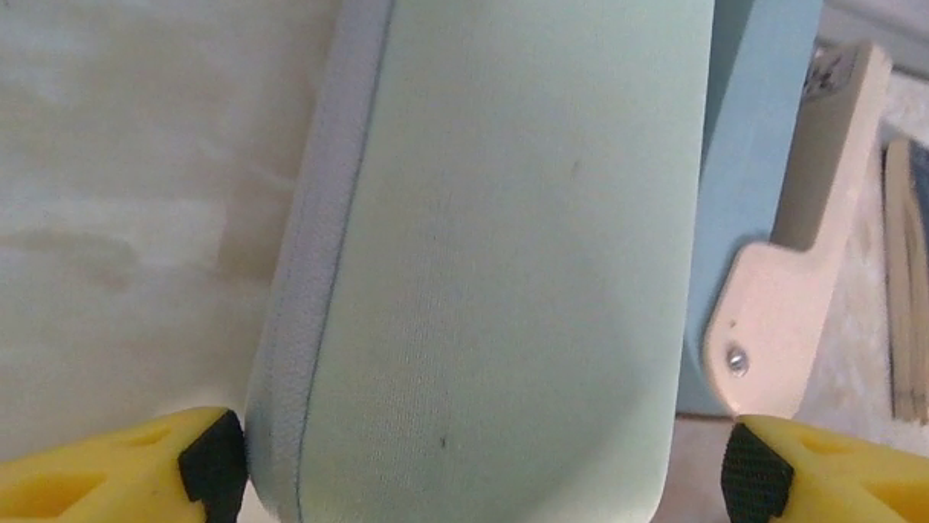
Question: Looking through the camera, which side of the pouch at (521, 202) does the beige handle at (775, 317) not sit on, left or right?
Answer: left

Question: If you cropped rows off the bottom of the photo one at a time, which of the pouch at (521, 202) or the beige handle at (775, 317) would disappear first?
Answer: the beige handle

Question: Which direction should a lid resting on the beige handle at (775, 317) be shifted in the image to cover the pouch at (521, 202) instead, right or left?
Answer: left

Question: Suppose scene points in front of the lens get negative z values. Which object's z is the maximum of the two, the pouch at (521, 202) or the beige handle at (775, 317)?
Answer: the pouch

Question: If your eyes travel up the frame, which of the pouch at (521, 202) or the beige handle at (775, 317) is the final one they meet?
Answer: the pouch

